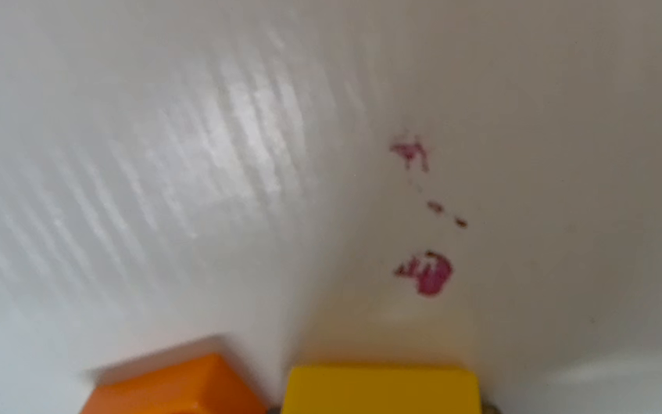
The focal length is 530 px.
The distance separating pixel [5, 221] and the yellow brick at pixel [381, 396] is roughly 6.6 cm.
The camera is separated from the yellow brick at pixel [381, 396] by 9.2 cm.
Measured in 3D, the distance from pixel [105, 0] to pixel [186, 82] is 1.3 cm.
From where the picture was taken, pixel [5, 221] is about 8.8 cm away.
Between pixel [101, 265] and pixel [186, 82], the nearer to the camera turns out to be pixel [186, 82].
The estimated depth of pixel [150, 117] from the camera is 7.2 cm.
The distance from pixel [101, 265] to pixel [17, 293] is 2.0 cm.
